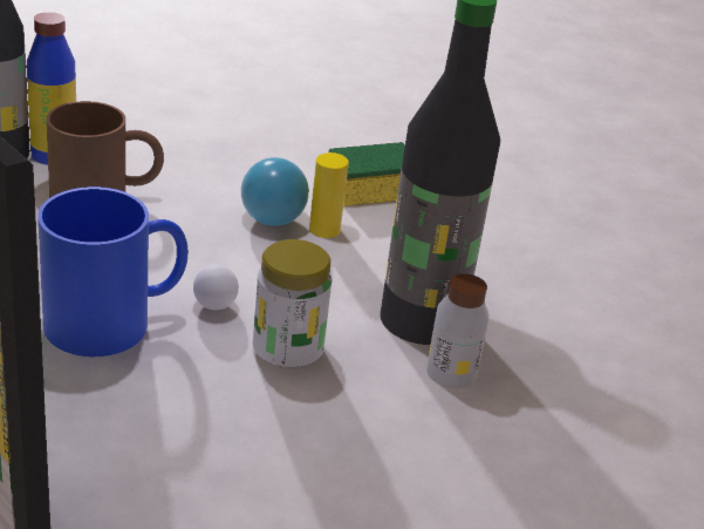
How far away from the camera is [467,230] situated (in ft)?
3.192

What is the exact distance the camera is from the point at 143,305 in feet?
3.211

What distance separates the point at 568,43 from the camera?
5.372 feet

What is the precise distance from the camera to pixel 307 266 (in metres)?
0.942

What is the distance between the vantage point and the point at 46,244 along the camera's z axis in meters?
0.925

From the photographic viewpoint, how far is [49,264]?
93.2 cm

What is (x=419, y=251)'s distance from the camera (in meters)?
0.982

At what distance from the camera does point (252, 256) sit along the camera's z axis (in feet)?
3.665

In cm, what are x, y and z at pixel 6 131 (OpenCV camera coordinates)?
(-34.7, -13.3, 118.6)

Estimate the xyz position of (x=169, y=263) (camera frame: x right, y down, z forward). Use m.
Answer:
(-0.169, -0.001, 1.093)

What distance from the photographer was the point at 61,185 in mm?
1130

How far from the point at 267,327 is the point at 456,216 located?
177mm

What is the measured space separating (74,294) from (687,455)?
1.648 feet

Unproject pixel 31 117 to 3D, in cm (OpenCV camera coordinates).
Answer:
(-32.5, -14.8, 119.7)
